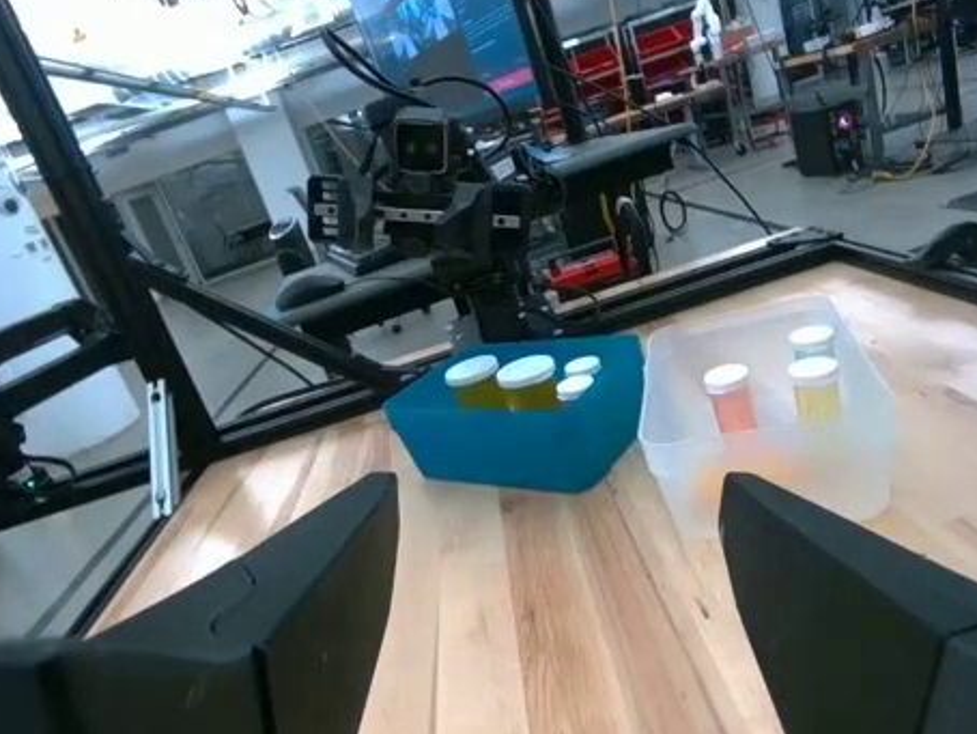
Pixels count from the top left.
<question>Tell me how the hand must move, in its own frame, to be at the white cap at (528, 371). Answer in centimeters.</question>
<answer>It's 1.5 cm right, 13.2 cm down and 41.7 cm forward in the gripper's frame.</answer>
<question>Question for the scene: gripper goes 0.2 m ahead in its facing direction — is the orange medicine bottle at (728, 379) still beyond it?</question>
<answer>yes</answer>
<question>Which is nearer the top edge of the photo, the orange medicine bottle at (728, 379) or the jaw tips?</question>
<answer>The orange medicine bottle at (728, 379) is nearer the top of the photo than the jaw tips.</answer>
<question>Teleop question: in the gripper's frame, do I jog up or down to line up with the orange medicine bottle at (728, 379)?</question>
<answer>Go down.</answer>
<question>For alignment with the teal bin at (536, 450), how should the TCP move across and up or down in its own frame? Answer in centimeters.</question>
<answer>Aligning the claw with the teal bin at (536, 450) in the gripper's frame takes 1.8 cm right and 16.4 cm down.</answer>
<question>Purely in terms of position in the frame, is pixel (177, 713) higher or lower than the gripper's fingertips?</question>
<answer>Pixel (177, 713) is lower in the frame.</answer>
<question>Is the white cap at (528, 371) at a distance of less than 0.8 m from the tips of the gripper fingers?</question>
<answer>yes</answer>
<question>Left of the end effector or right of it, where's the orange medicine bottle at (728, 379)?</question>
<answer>Right, that's it.</answer>
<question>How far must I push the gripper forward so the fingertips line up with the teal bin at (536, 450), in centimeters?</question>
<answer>34.2 cm forward.</answer>
